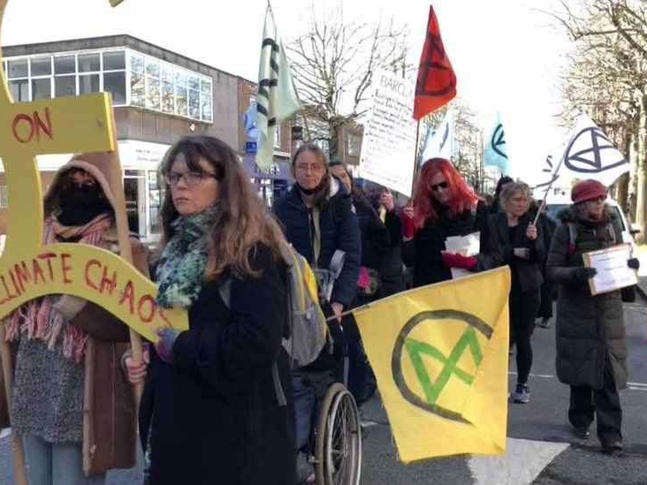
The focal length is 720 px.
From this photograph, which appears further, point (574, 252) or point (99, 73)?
point (99, 73)

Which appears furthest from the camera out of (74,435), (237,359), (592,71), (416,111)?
(592,71)

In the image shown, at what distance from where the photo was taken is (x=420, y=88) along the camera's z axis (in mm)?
6270

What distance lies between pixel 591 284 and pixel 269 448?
10.5ft

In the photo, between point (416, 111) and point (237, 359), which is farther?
point (416, 111)

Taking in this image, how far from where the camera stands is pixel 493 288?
335 centimetres

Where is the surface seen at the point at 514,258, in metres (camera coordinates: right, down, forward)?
(1.58, 0.13, 5.99)

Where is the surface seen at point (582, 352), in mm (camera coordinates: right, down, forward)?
(1730, 737, 4837)

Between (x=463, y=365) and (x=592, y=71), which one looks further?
(x=592, y=71)

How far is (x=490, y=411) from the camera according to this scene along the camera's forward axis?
3336 mm

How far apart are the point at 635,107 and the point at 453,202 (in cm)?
1890

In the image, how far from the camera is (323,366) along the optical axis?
3.64 metres

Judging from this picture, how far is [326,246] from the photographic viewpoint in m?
4.62

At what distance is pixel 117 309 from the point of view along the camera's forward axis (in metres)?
2.45

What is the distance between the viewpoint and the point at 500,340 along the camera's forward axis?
3.33 m

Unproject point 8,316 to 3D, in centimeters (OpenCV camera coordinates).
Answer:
(-120, 28, 271)

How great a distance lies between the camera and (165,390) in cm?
221

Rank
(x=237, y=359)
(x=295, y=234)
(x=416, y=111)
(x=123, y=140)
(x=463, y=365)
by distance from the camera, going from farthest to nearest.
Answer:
(x=123, y=140)
(x=416, y=111)
(x=295, y=234)
(x=463, y=365)
(x=237, y=359)

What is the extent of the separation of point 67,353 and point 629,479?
342 cm

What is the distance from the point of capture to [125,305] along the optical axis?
244 cm

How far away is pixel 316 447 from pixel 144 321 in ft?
4.70

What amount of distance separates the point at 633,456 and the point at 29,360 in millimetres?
3875

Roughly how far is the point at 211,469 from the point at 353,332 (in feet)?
11.0
